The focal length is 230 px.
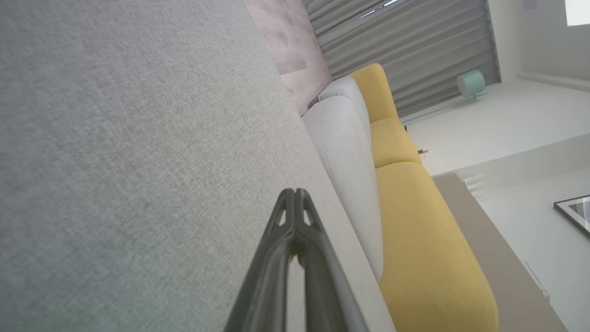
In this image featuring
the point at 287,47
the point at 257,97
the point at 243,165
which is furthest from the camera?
the point at 287,47

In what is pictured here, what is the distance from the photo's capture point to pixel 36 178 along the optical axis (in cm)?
9.1

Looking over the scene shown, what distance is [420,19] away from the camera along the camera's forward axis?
2945 millimetres

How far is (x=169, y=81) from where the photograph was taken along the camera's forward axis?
0.168 metres

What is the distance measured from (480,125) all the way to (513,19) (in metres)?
1.641

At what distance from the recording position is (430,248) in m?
0.888

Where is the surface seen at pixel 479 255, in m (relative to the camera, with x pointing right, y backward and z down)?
(0.899, -1.077, 0.436)

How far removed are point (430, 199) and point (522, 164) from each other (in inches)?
42.02

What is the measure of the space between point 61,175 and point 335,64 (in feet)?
12.049

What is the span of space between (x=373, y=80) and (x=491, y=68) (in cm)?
176.1

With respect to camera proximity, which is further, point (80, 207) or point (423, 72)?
point (423, 72)

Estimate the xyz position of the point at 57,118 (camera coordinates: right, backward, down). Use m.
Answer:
(-0.112, -0.103, -0.022)

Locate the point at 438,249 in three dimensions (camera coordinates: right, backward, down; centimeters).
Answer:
(55.2, -86.6, 32.3)

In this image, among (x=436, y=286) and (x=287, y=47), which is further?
(x=287, y=47)

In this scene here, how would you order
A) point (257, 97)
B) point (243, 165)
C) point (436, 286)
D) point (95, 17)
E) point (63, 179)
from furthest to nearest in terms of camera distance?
1. point (436, 286)
2. point (257, 97)
3. point (243, 165)
4. point (95, 17)
5. point (63, 179)

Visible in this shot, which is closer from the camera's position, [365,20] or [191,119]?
[191,119]

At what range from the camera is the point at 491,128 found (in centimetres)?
207.0

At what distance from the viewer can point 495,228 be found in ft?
3.838

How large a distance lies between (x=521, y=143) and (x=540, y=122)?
382mm

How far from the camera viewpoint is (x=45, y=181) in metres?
0.093

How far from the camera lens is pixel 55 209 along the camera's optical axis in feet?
0.308

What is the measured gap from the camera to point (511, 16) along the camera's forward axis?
8.690 ft

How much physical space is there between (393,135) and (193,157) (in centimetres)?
215.5
